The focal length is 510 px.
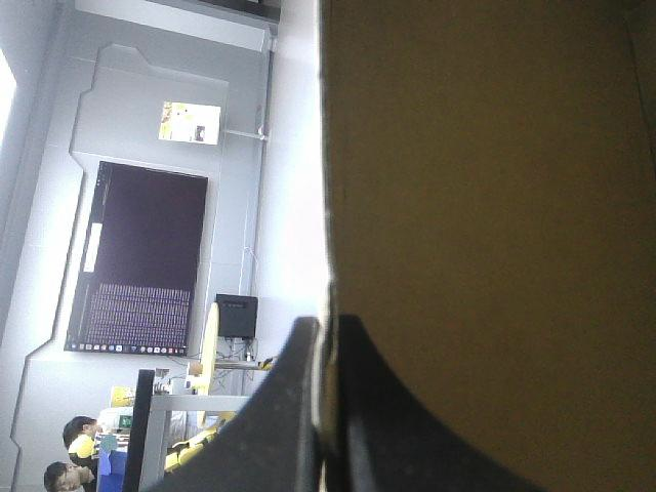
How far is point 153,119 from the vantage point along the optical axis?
482.6 centimetres

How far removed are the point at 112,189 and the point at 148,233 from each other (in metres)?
0.502

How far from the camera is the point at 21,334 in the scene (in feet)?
13.469

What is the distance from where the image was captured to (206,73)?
5.076 metres

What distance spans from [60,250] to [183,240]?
100.1 cm

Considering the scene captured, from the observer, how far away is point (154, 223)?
4.609 m

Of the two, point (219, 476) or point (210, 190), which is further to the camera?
point (210, 190)

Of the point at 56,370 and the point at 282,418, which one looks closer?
the point at 282,418

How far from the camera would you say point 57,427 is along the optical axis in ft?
13.216

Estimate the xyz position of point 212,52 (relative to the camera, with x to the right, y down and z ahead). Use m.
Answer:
(-1.119, -1.697, 5.135)

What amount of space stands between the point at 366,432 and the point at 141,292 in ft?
15.407

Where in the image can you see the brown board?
(483, 205)

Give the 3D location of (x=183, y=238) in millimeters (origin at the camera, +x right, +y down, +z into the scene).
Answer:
(-1288, 162, 4679)

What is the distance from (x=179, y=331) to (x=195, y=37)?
9.494ft

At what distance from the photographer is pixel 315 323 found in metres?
0.111

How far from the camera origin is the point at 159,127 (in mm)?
4829

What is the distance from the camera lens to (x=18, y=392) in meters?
4.008
